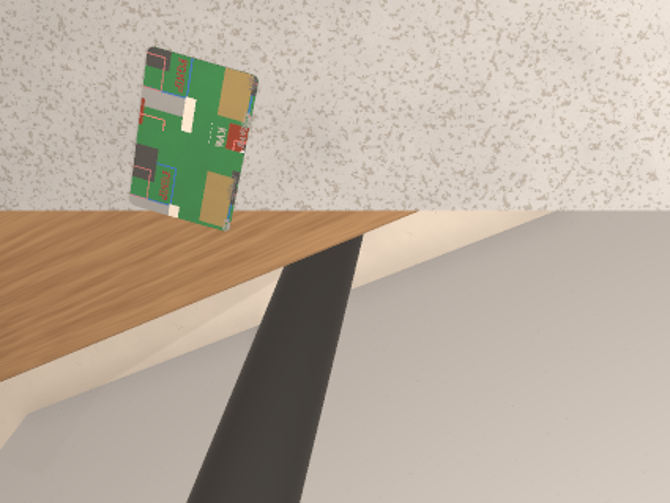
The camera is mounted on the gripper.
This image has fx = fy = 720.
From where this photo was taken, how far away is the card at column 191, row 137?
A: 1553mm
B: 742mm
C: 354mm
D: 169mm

C

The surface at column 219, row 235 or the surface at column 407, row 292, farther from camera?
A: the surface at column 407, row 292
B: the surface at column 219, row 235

A

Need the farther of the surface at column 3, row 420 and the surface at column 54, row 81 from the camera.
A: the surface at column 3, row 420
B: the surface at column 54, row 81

A

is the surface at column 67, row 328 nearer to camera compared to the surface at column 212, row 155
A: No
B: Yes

A

